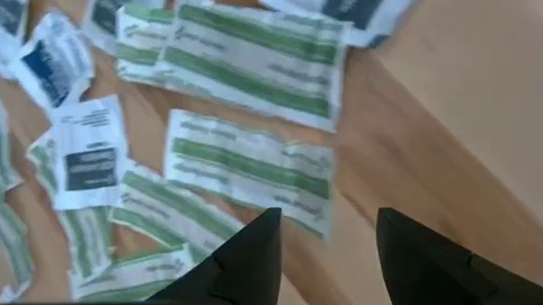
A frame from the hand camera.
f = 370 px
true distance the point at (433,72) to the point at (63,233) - 0.211 meters.
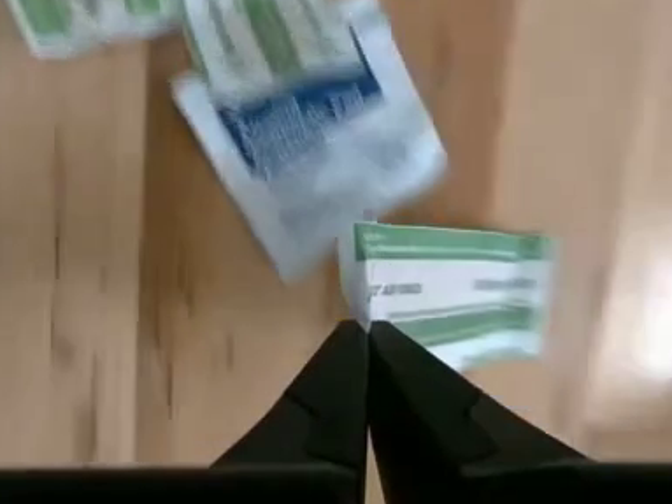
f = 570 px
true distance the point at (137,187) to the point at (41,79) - 0.028 meters.
